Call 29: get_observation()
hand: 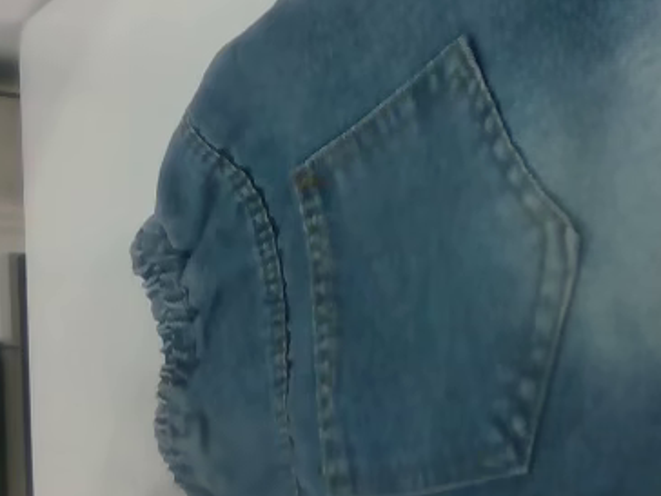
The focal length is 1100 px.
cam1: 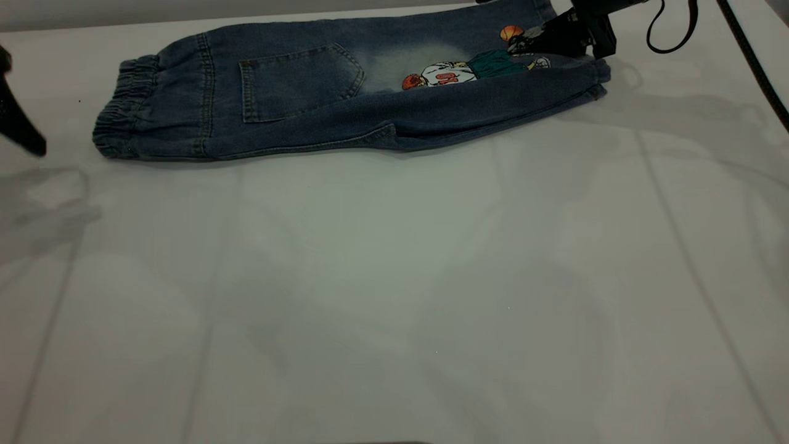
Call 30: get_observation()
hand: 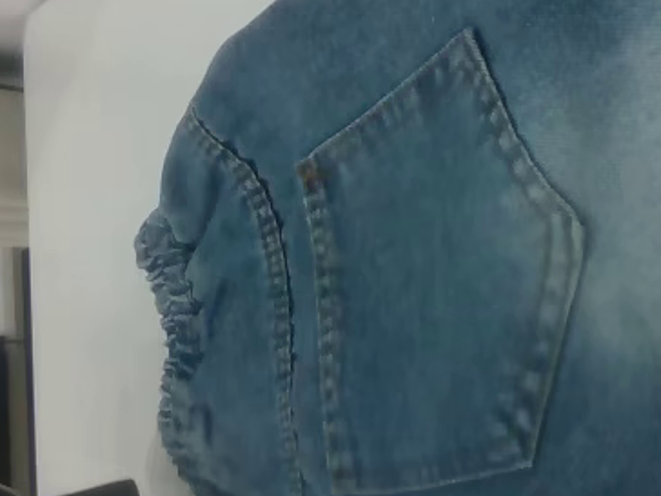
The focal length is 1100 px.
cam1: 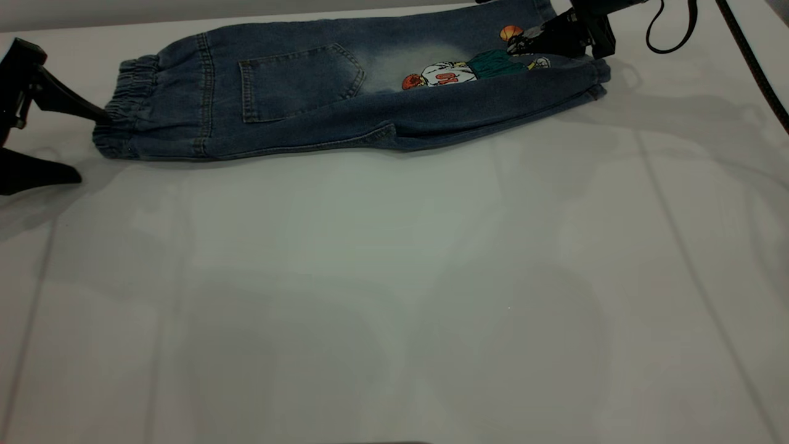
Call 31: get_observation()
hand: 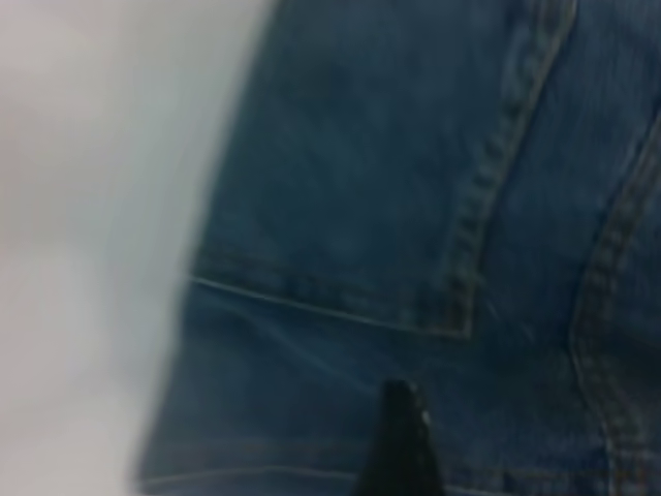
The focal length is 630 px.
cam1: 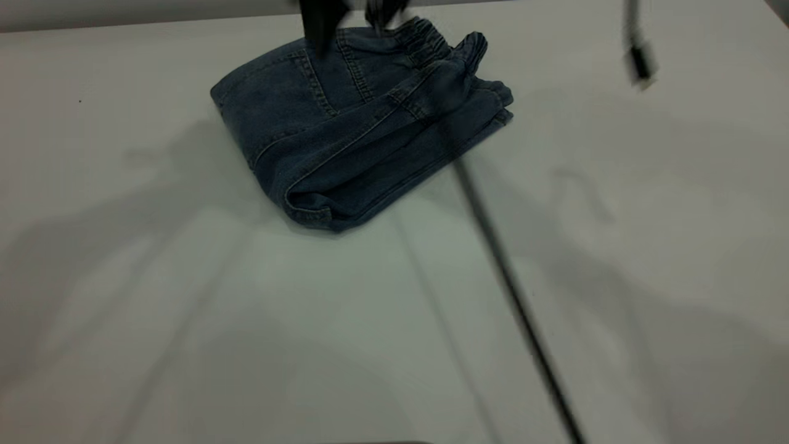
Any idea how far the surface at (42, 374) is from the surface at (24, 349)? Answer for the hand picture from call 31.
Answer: 1.2 cm.
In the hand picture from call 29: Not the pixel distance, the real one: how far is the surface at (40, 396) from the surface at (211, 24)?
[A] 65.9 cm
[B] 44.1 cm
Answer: B
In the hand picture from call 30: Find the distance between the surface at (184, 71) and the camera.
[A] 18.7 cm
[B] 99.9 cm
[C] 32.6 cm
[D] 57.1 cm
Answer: D
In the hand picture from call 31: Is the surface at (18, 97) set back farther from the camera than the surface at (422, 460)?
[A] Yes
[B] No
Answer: A
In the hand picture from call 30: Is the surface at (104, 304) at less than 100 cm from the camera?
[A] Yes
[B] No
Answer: A
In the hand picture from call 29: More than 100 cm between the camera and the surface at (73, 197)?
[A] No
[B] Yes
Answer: A
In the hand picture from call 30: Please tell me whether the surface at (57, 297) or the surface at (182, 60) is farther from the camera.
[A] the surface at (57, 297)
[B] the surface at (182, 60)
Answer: A
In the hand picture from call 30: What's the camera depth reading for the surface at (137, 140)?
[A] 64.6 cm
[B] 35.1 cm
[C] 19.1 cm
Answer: A
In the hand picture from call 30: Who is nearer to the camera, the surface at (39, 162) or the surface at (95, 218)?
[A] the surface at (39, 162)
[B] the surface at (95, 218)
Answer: B
